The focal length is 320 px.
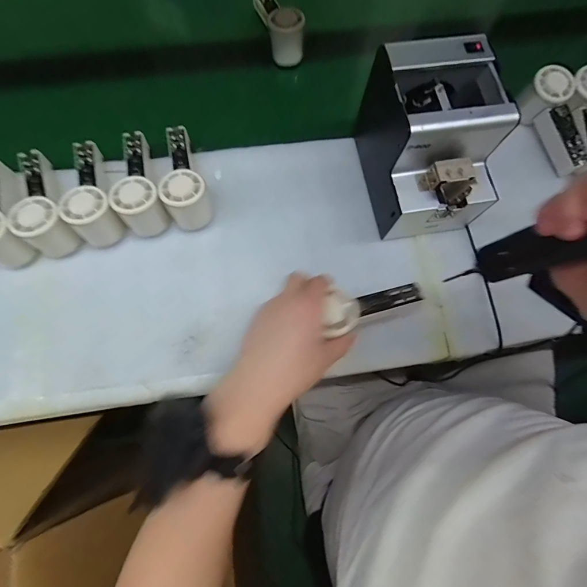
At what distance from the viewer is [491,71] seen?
0.356m

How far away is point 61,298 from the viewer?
1.376 feet

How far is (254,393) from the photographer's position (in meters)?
0.251

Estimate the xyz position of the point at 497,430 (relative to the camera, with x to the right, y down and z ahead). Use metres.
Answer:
(0.198, 0.133, 0.311)

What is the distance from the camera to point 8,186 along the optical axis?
1.434 ft

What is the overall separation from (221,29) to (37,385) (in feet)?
2.654

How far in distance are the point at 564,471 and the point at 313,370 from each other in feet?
0.634

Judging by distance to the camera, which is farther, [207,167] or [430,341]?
[207,167]

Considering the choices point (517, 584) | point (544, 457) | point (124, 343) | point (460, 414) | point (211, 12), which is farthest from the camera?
point (211, 12)

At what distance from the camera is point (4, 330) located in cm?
40.6

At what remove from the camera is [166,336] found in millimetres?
410

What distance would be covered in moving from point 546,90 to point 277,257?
45.1cm

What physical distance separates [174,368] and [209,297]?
0.323 feet

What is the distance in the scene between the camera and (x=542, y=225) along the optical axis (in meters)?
0.216

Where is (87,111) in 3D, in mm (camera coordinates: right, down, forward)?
(-480, -424, 744)

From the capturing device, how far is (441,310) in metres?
0.423

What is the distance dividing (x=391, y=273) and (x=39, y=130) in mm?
862

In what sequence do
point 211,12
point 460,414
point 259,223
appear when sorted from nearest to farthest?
1. point 460,414
2. point 259,223
3. point 211,12

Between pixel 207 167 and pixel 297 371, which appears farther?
pixel 207 167

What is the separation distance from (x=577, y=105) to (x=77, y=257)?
748mm

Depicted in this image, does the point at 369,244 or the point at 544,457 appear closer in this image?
the point at 544,457

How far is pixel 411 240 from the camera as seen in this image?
44.5 centimetres

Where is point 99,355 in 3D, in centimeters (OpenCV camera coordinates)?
(-24.5, 7.9, 40.4)
